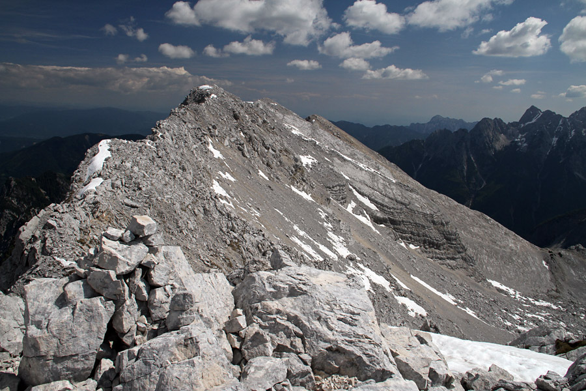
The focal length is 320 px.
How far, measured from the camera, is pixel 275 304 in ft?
41.5

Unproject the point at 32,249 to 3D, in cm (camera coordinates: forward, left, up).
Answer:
(1464, 1182, -246)

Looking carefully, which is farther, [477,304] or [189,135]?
[477,304]

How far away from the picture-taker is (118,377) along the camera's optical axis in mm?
9578

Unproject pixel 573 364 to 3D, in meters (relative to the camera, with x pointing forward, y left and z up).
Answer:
(16.58, -14.42, -8.67)

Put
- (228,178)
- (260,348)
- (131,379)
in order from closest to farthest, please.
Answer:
(131,379) → (260,348) → (228,178)

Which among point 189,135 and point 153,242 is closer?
point 153,242

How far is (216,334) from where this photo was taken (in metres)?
11.1

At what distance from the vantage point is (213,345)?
10.3m

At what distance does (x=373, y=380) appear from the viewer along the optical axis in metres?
11.2

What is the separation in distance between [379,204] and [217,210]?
177ft

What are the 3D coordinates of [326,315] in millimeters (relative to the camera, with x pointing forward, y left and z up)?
(12555, -1303, -4670)

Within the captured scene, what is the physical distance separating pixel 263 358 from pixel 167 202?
1583 cm

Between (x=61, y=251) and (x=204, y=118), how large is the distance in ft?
121

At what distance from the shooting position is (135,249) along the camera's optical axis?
11281 mm

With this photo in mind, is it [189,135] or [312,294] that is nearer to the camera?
[312,294]

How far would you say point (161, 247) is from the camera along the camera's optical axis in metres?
12.1

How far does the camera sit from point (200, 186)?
2928 centimetres

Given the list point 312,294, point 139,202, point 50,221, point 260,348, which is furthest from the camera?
point 139,202

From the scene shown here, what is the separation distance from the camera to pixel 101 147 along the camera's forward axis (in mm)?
24953

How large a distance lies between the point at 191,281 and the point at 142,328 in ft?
7.40

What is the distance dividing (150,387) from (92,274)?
403 cm

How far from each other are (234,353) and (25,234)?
42.0 feet
